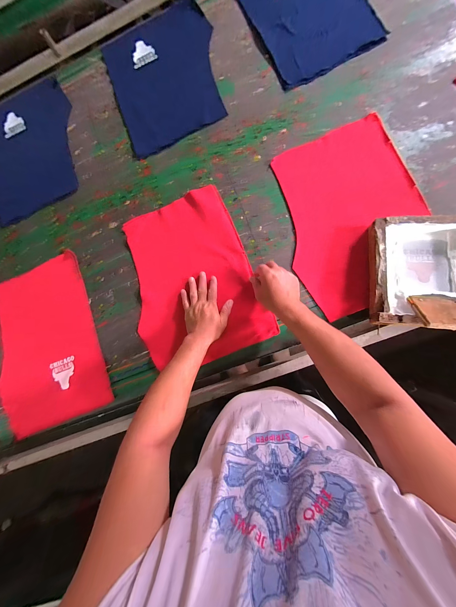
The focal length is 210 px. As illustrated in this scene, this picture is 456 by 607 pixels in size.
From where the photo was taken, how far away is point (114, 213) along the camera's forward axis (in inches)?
25.83

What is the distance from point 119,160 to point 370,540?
95.5 centimetres

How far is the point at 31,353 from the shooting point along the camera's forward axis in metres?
0.676

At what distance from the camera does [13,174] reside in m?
0.749

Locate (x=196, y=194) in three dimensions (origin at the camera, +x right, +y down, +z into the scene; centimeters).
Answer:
(-9.2, -32.4, 62.1)

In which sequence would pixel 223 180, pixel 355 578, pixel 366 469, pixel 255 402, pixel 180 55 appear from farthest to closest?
1. pixel 180 55
2. pixel 223 180
3. pixel 255 402
4. pixel 366 469
5. pixel 355 578

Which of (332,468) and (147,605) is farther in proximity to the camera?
(332,468)

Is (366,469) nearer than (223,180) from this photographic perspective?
Yes

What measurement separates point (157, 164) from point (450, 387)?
2017 mm

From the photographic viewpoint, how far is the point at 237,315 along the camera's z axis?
0.567 metres

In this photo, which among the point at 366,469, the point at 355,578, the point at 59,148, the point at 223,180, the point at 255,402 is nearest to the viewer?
the point at 355,578

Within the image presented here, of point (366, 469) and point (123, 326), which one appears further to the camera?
point (123, 326)

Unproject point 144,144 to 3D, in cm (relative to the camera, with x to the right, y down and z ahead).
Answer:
(-26.5, -50.8, 66.9)

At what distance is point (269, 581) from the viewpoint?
179 mm

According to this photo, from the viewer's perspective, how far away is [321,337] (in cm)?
41.0

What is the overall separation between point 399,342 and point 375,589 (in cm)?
192.7

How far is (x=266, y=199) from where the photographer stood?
59.4cm

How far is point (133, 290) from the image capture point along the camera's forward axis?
61.9 centimetres

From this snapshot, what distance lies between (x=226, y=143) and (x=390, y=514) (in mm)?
817

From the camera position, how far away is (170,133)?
25.99 inches

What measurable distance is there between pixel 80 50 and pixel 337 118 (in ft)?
3.033

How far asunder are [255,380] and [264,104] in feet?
2.642

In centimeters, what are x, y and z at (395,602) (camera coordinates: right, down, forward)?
(12.1, 21.6, 15.1)
